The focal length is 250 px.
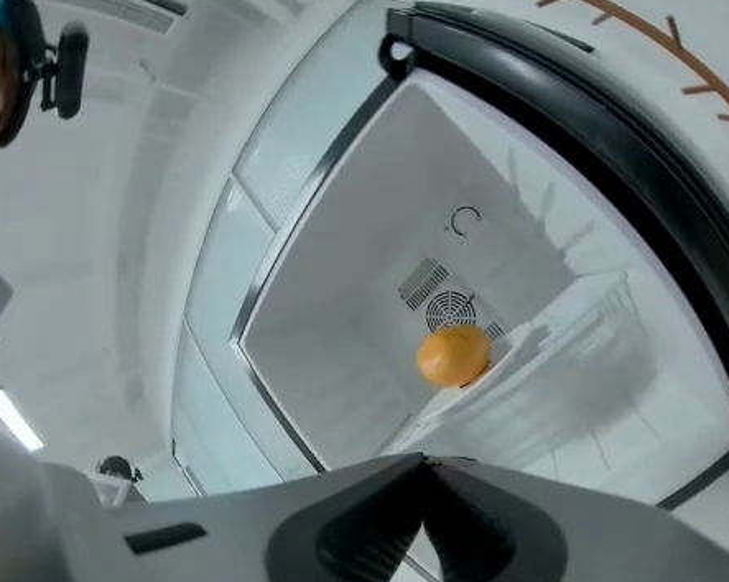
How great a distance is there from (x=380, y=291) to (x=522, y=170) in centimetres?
29.8

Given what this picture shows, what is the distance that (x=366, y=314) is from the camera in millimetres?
447

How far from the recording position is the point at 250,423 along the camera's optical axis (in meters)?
1.295

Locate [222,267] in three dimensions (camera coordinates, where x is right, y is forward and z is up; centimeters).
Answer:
(-74.6, 128.8, 13.8)

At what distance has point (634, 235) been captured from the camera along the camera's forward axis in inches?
3.79

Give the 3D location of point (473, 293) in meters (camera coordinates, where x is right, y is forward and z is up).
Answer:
(0.157, 0.340, -0.001)

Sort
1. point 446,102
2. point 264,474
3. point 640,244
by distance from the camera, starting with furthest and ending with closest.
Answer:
point 264,474, point 446,102, point 640,244

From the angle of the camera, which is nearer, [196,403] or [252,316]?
[252,316]

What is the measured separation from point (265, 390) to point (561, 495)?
0.322 meters

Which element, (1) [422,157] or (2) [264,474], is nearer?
(1) [422,157]

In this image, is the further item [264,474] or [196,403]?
[196,403]

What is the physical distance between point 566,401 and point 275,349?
428 millimetres

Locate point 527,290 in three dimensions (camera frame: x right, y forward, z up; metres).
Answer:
(0.221, 0.295, 0.007)

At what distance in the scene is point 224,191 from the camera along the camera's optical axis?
4.176 ft

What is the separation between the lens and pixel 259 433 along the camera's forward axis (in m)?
1.261

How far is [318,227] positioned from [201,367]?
181.8 centimetres

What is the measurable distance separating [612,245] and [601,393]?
25.8 cm

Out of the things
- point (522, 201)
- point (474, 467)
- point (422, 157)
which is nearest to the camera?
point (474, 467)

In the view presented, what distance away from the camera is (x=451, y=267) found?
35.8 cm

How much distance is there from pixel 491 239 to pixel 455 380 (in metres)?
0.223

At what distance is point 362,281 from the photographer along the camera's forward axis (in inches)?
16.30

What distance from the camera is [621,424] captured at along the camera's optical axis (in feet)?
0.518

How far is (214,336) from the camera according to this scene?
1405mm
